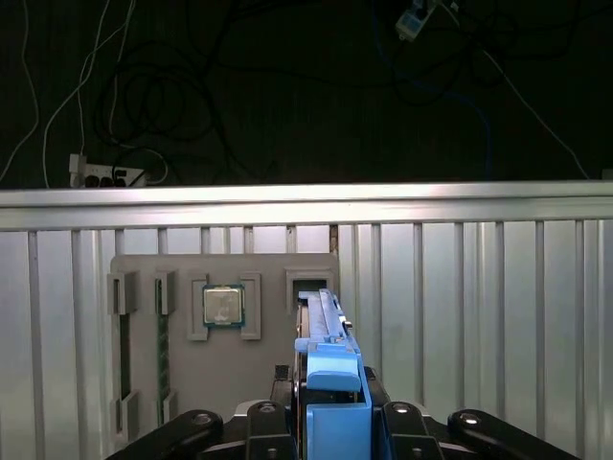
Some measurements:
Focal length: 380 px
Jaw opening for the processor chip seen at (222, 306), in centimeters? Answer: About 3 cm
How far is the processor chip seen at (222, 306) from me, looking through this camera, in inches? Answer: About 13 in
